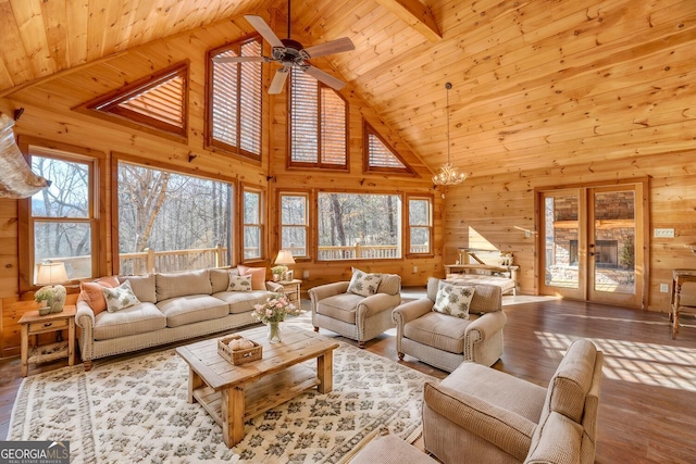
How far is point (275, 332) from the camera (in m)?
2.707
